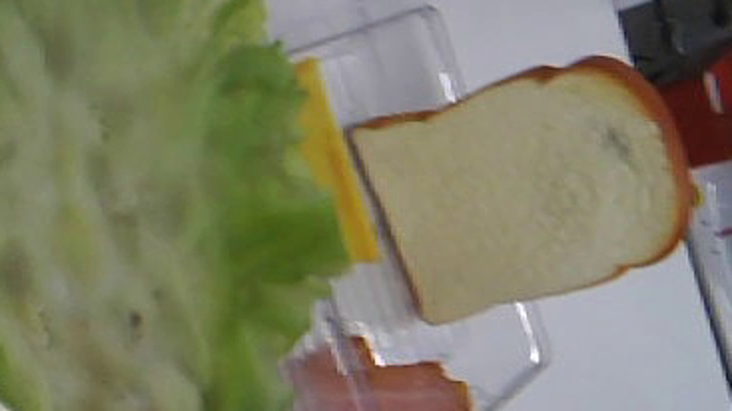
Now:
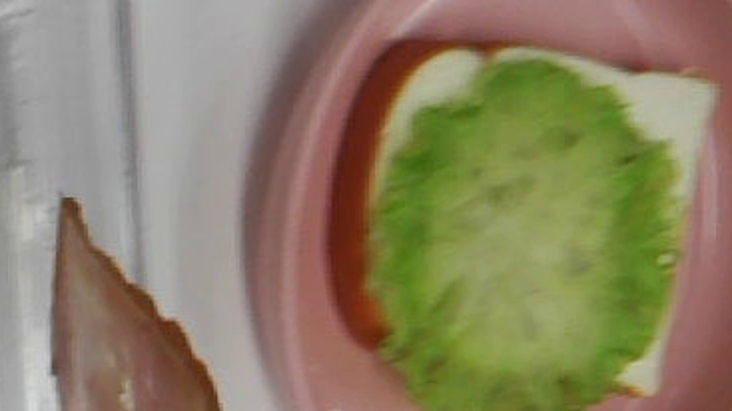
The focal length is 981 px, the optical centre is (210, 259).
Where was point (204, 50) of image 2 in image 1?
out of view
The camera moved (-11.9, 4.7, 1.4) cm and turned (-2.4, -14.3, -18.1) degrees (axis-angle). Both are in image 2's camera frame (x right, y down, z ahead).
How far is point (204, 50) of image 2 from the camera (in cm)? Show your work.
Match in image 1: out of view, so can't triangulate
Depth ≈ 28.0 cm
